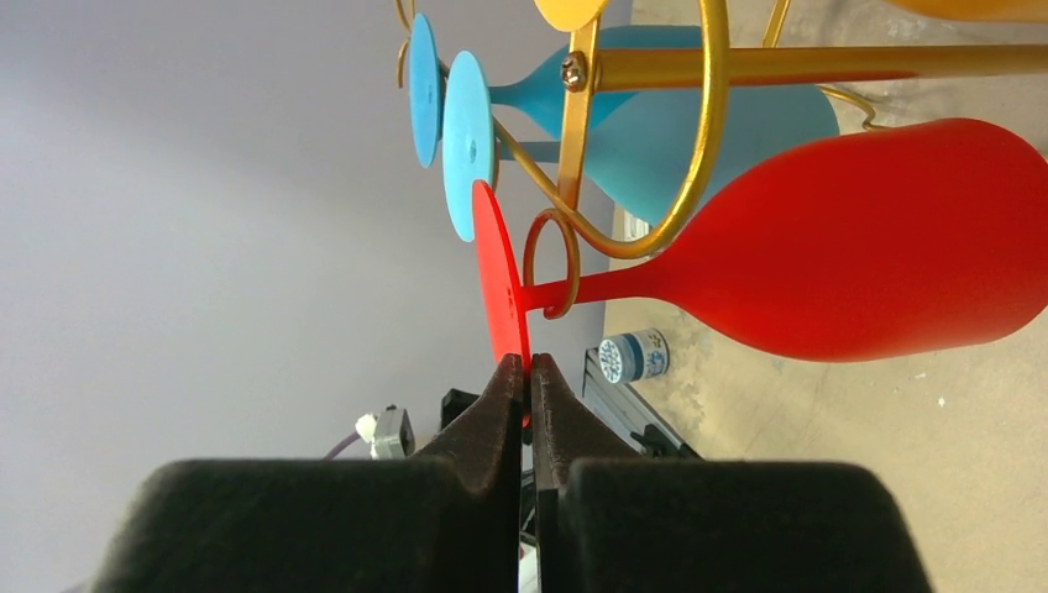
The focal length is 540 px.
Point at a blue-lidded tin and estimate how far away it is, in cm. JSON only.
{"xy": [634, 352], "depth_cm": 68.2}
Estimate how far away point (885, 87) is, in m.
0.389
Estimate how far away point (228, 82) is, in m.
0.579
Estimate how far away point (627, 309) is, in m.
0.781
